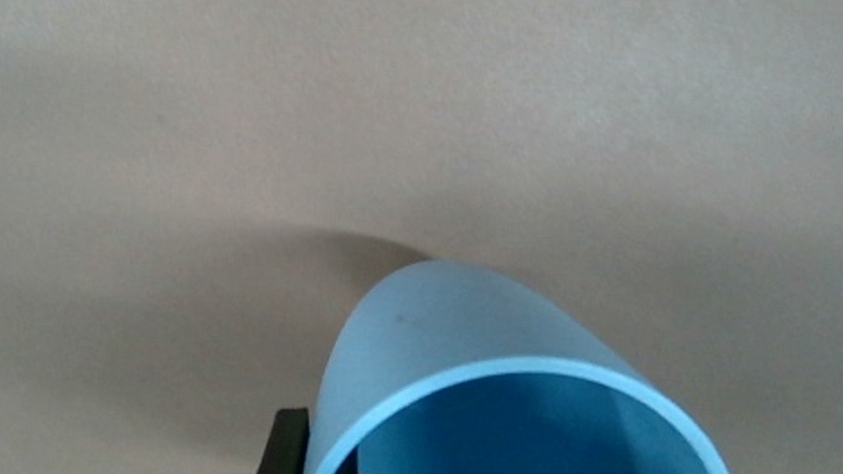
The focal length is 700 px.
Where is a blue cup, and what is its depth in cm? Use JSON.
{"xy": [502, 437], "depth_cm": 19.7}
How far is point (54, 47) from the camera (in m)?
0.205
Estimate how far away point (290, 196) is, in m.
0.219
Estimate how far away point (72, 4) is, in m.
0.203
